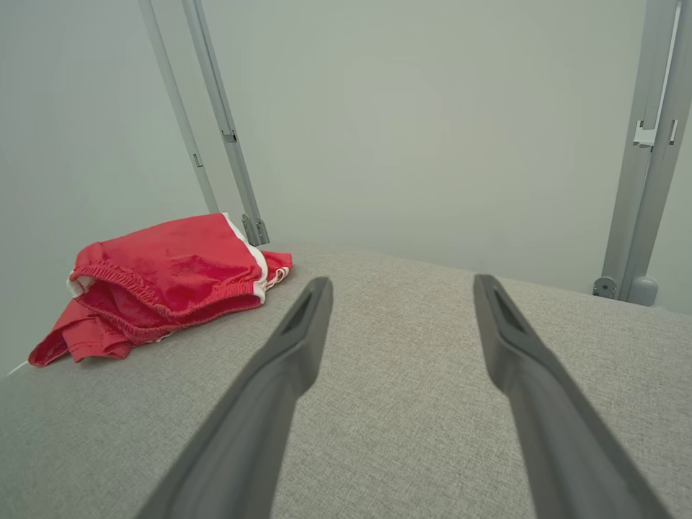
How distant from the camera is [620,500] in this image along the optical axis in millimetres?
47

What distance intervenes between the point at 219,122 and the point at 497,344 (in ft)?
3.687

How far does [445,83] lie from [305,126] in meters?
0.386

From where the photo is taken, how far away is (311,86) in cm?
83.3

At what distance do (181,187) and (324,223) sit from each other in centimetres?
38.9

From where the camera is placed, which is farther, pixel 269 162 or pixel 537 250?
pixel 269 162

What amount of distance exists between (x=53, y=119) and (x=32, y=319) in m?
0.426

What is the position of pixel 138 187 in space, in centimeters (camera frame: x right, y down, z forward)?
(-50.1, -17.5, 92.7)

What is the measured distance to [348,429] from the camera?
257mm

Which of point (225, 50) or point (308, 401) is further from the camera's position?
point (225, 50)

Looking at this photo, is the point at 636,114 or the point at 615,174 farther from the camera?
the point at 615,174

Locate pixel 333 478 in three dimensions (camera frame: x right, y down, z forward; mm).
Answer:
(-8, 140, 228)

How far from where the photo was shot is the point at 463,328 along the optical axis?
13.00 inches

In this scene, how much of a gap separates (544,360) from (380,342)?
264 mm

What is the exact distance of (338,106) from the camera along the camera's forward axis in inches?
31.86

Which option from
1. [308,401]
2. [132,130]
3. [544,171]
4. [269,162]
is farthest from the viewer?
[269,162]

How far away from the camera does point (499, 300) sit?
0.094m

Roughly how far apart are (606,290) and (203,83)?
108.3 centimetres

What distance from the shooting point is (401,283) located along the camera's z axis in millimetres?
429

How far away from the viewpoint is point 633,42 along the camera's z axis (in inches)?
17.11

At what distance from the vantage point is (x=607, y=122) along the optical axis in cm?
49.2

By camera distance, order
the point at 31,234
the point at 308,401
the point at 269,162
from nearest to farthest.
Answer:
the point at 308,401 → the point at 31,234 → the point at 269,162

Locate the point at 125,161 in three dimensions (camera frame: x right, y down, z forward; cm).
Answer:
(-51.5, -23.2, 89.6)
